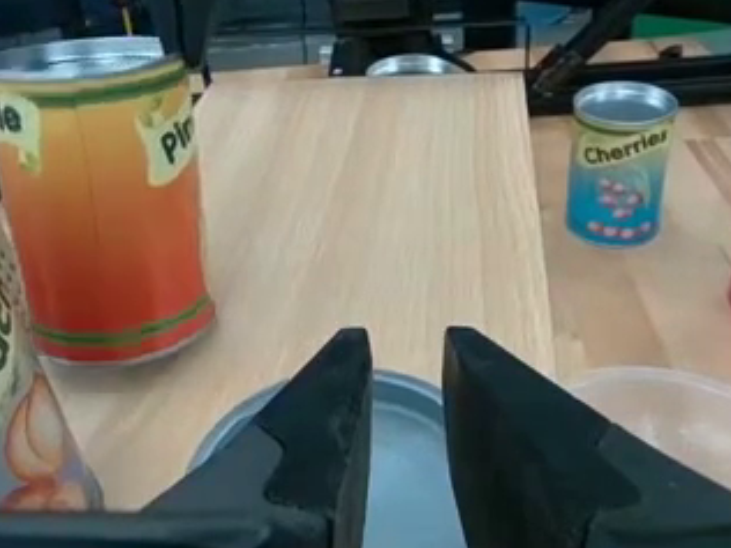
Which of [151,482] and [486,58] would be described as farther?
[486,58]

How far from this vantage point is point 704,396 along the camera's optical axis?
1.216 feet

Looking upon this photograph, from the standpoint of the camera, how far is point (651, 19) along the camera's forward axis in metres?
0.886

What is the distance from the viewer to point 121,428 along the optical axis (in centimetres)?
24.6

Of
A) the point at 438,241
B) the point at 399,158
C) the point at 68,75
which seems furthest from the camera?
the point at 399,158

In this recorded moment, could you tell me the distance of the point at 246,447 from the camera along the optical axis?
70 millimetres

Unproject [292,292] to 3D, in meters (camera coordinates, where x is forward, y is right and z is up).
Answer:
(0.296, -0.029, -0.007)

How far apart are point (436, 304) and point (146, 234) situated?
109mm

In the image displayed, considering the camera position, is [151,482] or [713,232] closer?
[151,482]

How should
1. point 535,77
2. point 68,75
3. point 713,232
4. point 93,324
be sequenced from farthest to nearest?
point 535,77, point 713,232, point 93,324, point 68,75

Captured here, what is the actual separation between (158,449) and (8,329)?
8.3cm

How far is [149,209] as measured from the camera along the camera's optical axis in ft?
0.765

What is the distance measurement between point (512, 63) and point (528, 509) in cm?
78.1

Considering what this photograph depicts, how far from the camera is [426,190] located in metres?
0.346

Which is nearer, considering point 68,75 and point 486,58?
point 68,75

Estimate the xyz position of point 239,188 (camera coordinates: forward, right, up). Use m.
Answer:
(0.364, -0.062, 0.042)

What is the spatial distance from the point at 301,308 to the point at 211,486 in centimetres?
22.5

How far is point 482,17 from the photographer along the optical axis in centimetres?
102.2

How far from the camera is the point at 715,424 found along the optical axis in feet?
1.207

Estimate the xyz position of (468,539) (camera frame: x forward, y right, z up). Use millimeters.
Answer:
(94, 12, -32)

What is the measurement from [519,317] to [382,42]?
46.4 cm

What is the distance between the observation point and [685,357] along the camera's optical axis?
0.454 m

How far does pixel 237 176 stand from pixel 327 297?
11.2 cm
